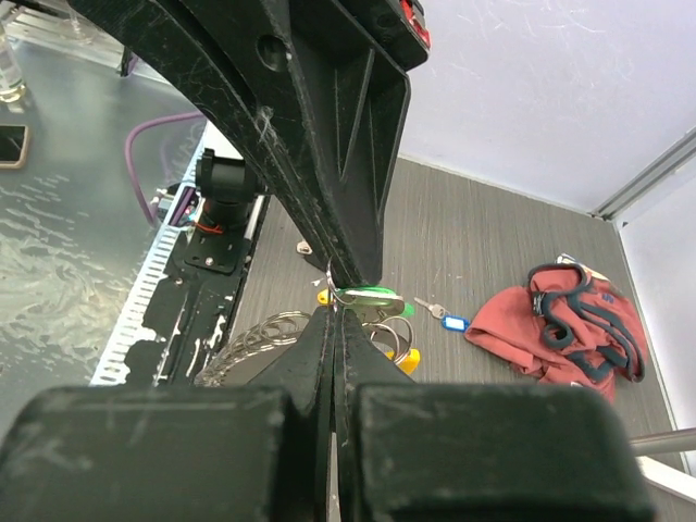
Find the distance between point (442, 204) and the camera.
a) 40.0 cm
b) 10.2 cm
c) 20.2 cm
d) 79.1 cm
d) 79.1 cm
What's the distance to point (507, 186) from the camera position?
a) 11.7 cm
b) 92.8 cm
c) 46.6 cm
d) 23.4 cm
b) 92.8 cm
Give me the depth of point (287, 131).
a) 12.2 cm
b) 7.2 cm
a) 12.2 cm
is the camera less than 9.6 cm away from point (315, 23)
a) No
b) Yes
a) No
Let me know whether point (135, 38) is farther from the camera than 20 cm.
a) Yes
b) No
b) No
